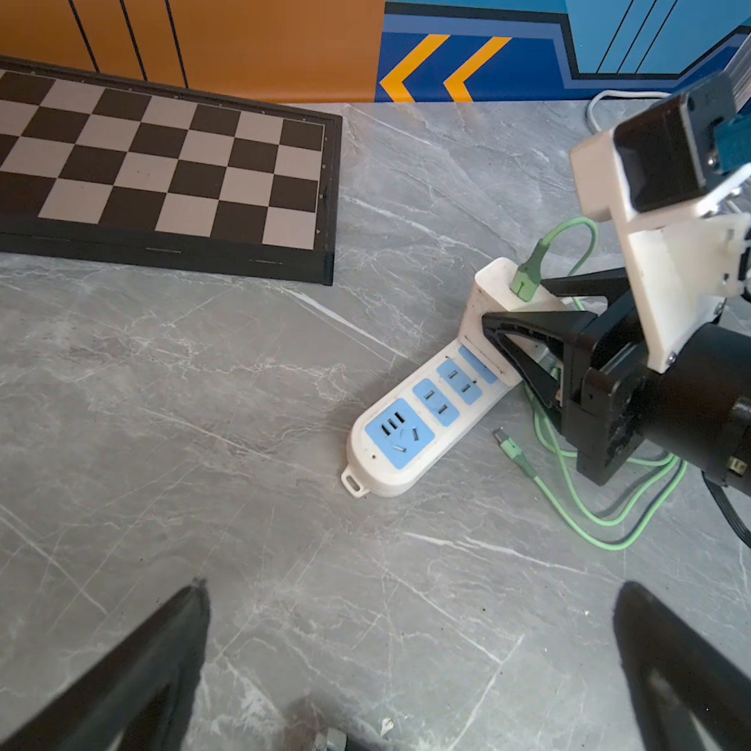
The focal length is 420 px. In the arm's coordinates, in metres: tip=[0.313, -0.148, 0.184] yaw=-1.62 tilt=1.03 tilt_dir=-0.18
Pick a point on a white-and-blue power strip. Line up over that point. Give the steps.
White-and-blue power strip: at (405, 435)
Where the gripper would land: (350, 628)
Gap right in the image ≈ 0.023 m
Gap up in the image ≈ 0.098 m
Image right, in the arm's axes = (cos(yaw), sin(yaw)) = (cos(-1.62), sin(-1.62)) = (-0.049, -0.999)
Image up, in the arm's axes = (-sin(yaw), cos(yaw)) = (0.999, -0.049)
Move = gap right * image right + gap up * image up = 0.023 * (-0.049, -0.999) + 0.098 * (0.999, -0.049) = (0.097, -0.028) m
New position = tip + move = (0.313, -0.148) + (0.097, -0.028) = (0.410, -0.176) m
Length of the move = sqrt(0.097^2 + (-0.028)^2) = 0.101 m
Already lined up (within 0.02 m)? 0.101 >= 0.02, so no
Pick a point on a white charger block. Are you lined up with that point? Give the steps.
White charger block: at (495, 286)
Where the gripper would land: (350, 628)
Gap right in the image ≈ 0.065 m
Gap up in the image ≈ 0.164 m
Image right, in the arm's axes = (cos(yaw), sin(yaw)) = (cos(-1.62), sin(-1.62)) = (-0.049, -0.999)
Image up, in the arm's axes = (-sin(yaw), cos(yaw)) = (0.999, -0.049)
Move = gap right * image right + gap up * image up = 0.065 * (-0.049, -0.999) + 0.164 * (0.999, -0.049) = (0.161, -0.073) m
New position = tip + move = (0.313, -0.148) + (0.161, -0.073) = (0.474, -0.221) m
Length of the move = sqrt(0.161^2 + (-0.073)^2) = 0.177 m
Lined up (within 0.02 m)? 0.177 >= 0.02, so no
